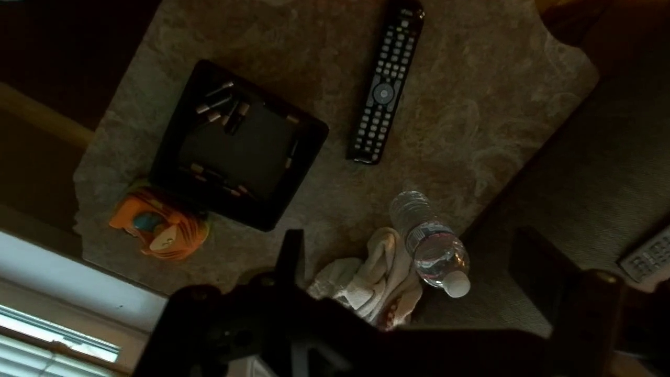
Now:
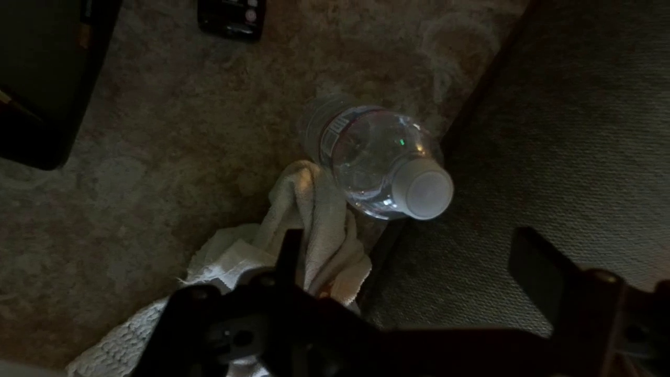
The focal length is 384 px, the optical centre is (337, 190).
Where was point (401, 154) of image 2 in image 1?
[449, 265]
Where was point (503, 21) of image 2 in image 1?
[527, 151]
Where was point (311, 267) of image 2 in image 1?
[388, 290]
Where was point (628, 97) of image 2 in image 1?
[586, 227]
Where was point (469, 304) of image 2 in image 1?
[477, 325]
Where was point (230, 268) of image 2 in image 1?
[350, 291]
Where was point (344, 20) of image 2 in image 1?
[425, 150]
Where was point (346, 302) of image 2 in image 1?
[405, 313]
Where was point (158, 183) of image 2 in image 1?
[306, 231]
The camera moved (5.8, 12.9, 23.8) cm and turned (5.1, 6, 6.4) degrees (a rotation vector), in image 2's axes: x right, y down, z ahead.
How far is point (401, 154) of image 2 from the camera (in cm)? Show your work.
Same point in image 1: (449, 265)
Lens distortion: small
Corrected for the turn = (449, 265) rotated by (-5.1, -6, -6.4) degrees = (418, 288)
Disparity in y = 288 - 154 = 134 px
Pixels from centre = 288 - 190 = 98 px
Depth = (focal length × move down - pixels from centre × move ahead) / disparity = (384 × 12.9 - 98 × 23.8) / 134 = (4953.6 - 2332.4) / 134 = 2621.2 / 134 = 19.6 cm
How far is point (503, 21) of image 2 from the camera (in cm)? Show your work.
Same point in image 1: (527, 151)
Lens distortion: small
Corrected for the turn = (527, 151) rotated by (-5.1, -6, -6.4) degrees = (475, 169)
Disparity in y = 169 - 21 = 148 px
Pixels from centre = 169 - 190 = -21 px
Depth = (focal length × move down - pixels from centre × move ahead) / disparity = (384 × 12.9 - (-21) × 23.8) / 148 = (4953.6 - (-499.8)) / 148 = 5453.4 / 148 = 36.8 cm
